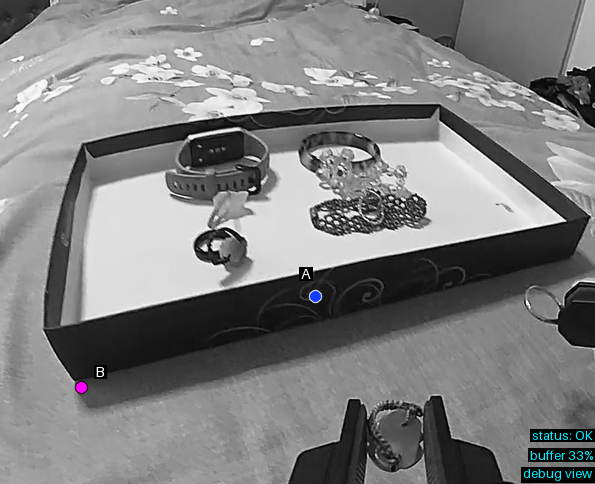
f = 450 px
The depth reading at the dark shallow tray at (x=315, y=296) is 0.19 metres.
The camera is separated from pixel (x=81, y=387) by 0.17 metres.
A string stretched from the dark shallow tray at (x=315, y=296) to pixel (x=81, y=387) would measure 0.11 metres.
